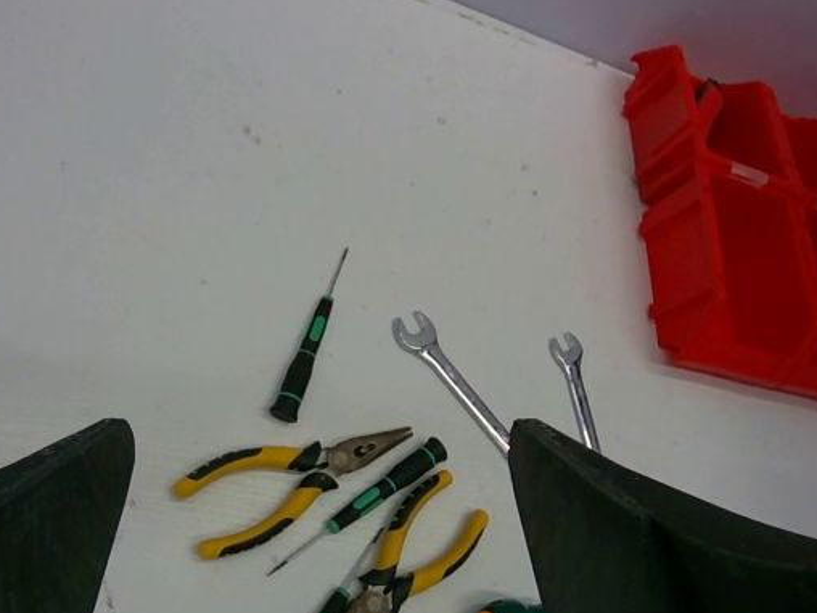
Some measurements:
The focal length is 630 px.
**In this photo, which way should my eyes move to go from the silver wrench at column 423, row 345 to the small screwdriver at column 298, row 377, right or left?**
Left

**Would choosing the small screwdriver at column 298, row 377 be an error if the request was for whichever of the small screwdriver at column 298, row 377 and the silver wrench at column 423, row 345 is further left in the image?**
No

